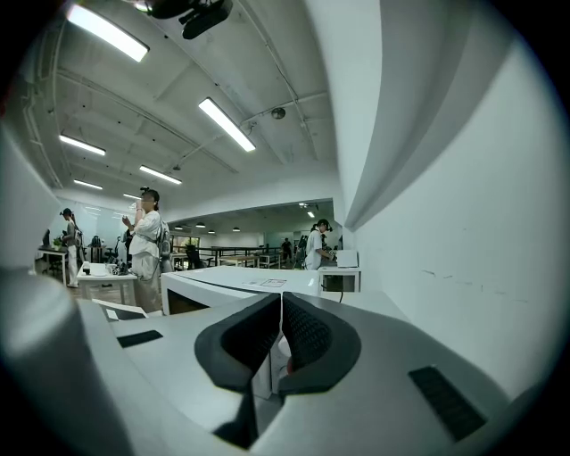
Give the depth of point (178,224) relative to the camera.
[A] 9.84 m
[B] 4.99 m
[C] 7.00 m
B
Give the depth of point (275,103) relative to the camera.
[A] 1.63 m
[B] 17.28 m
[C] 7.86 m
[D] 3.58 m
A
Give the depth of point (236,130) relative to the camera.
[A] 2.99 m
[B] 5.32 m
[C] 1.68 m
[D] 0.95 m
C
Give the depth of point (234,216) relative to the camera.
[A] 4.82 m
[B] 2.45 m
A
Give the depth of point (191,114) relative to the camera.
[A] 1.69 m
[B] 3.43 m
A
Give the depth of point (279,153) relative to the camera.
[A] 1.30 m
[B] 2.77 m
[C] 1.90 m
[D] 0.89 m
B
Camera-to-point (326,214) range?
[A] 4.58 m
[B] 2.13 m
A
